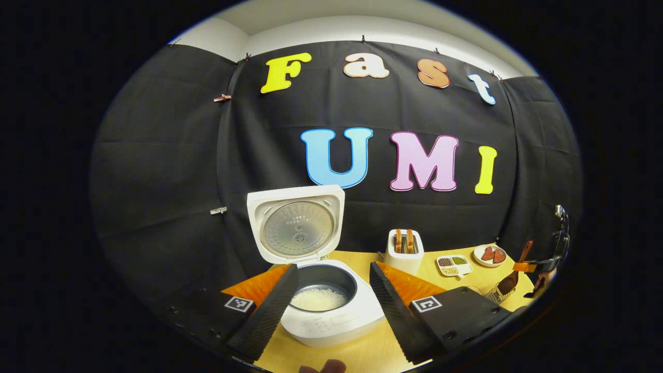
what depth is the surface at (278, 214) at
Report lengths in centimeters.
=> about 36.9 centimeters
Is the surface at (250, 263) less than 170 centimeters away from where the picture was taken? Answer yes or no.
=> yes
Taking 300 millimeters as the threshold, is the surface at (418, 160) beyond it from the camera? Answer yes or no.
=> yes
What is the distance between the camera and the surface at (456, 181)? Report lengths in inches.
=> about 25.1 inches
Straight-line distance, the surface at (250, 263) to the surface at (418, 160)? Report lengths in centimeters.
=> about 114.8 centimeters
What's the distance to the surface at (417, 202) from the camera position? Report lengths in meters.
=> about 0.705 meters
